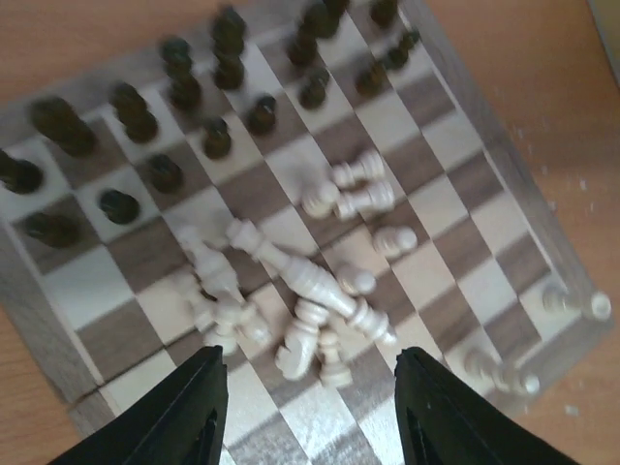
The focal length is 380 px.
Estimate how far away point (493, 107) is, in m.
0.272
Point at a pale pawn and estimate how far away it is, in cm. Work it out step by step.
Pixel: (366, 169)
Edge pixels: (333, 177), (382, 161)
Size in pixels = sqrt((382 - 333)^2 + (177 - 161)^2) = 52 px
Physical size: about 2.8 cm
Distance from the camera = focal length * physical size / size in pixels = 380 * 2.8 / 52 = 20.5 cm
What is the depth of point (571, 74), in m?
0.290
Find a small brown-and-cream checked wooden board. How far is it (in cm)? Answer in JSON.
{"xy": [98, 309], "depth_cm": 18.1}
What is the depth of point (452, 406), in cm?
6.1
